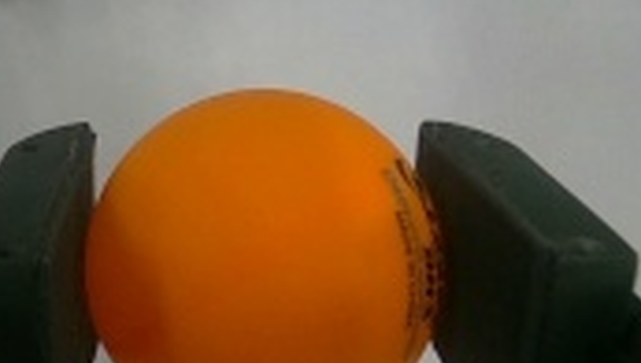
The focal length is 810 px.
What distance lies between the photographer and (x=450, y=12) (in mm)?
245

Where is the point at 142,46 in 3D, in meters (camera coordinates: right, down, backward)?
(-0.053, -0.040, -0.236)

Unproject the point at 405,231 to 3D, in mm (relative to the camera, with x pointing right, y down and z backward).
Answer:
(9, 6, -91)

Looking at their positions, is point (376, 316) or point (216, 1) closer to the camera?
point (376, 316)

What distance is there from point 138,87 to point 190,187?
15.5 centimetres

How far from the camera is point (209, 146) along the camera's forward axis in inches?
3.60

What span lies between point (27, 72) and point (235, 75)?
0.062 meters

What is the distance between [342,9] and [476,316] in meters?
0.165

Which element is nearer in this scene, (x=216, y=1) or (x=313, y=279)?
(x=313, y=279)

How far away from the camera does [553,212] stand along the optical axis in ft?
0.277

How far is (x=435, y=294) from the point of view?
95 millimetres

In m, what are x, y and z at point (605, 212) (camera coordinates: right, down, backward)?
(0.079, 0.009, -0.242)

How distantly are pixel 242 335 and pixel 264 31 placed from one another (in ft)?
0.547

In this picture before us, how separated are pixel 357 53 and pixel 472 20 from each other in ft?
0.114

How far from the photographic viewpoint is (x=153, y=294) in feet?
0.282

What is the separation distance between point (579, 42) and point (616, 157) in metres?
0.035

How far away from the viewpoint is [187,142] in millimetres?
93

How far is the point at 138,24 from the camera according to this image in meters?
0.237

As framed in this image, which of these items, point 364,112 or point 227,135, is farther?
point 364,112

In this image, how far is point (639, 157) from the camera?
0.803ft

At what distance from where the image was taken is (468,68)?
244 millimetres
